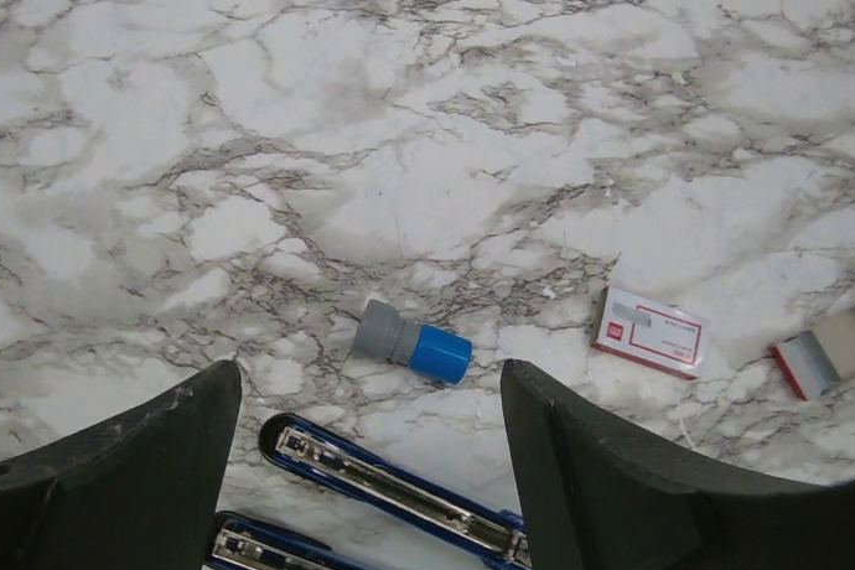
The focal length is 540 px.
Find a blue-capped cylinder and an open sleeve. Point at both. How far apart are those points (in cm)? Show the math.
Blue-capped cylinder: pixel (414, 340), depth: about 29.8 cm
Open sleeve: pixel (841, 351), depth: about 34.4 cm
Gap across the image: about 27.9 cm
Depth gap = 34.4 - 29.8 = 4.6 cm
Distance = sqrt(gap across the image^2 + depth gap^2) = sqrt(27.9^2 + 4.6^2) = 28.3 cm
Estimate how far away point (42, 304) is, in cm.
30.9
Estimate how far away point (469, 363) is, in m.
0.32
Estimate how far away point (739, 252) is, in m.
0.36
